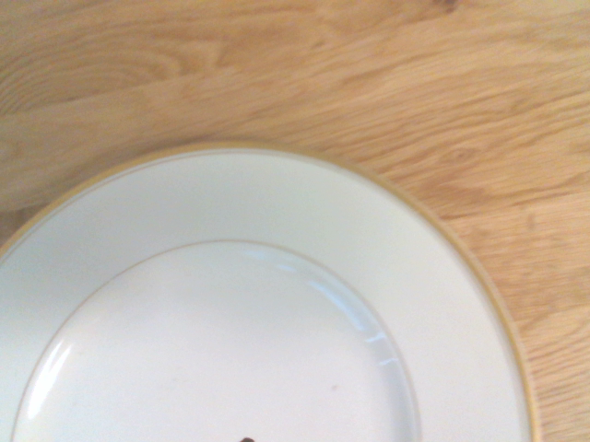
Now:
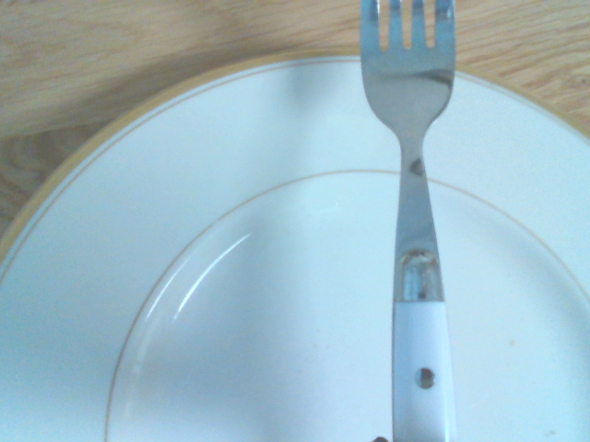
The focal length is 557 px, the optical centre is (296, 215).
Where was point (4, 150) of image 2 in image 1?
out of view
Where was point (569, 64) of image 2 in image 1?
[451, 140]
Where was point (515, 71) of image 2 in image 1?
[397, 148]
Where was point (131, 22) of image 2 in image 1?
[90, 123]
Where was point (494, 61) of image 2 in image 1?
[379, 140]
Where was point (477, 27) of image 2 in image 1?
[367, 110]
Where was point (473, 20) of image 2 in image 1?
[364, 105]
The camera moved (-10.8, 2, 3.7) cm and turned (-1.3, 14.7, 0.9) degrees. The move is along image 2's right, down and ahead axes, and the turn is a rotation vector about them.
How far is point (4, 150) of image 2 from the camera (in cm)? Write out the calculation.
Same point in image 1: out of view, so can't triangulate
Estimated depth ≈ 17.9 cm
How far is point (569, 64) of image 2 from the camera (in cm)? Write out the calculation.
Same point in image 1: (451, 140)
Lens distortion: small
Without the rotation = (451, 140) rotated by (1.3, -14.7, -0.9) degrees = (303, 129)
Parallax in x = 303 − 569 = -266 px
Pixels from centre = 303 − 296 = 7 px
Depth = (focal length × move right − pixels from centre × move ahead) ÷ parallax = (557 × (-10.8) − 7 × 3.7) ÷ (-266) = (-6015.6 − 25.9) ÷ (-266) = -6041.5 ÷ (-266) = 22.7 cm
